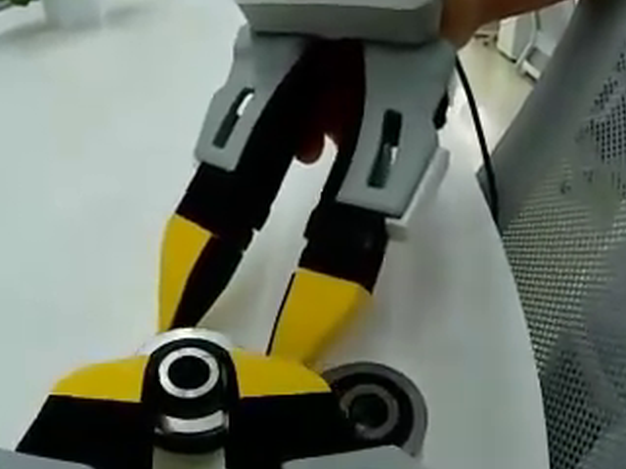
- How far back from the lens is the point at <439, 169> (meters)? Digits only.
= 0.127
- distance from camera to the point at <433, 24> (meters)? Digits only.
= 0.122
- Checking: how far is the point at <423, 454> from my camera right now (meters)? Digits only.
= 0.129
- How far away does the point at <392, 180> sit from the point where this was shot (meters)? Digits only.
= 0.127
- I want the depth gap: how far behind the point at <198, 268> is the point at <357, 339> (meters)? Digits only.
= 0.025
